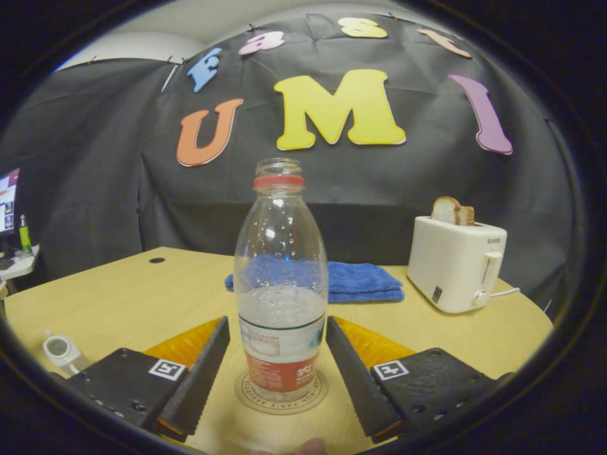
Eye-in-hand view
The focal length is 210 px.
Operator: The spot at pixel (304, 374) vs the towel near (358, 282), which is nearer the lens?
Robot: The spot at pixel (304, 374).
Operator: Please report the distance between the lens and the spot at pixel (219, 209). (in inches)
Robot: About 24 in.
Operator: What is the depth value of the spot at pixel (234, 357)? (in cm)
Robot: About 18 cm.
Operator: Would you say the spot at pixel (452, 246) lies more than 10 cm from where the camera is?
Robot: Yes.
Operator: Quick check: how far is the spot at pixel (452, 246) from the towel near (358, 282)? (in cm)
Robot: About 18 cm.
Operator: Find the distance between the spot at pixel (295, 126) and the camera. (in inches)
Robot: About 21 in.
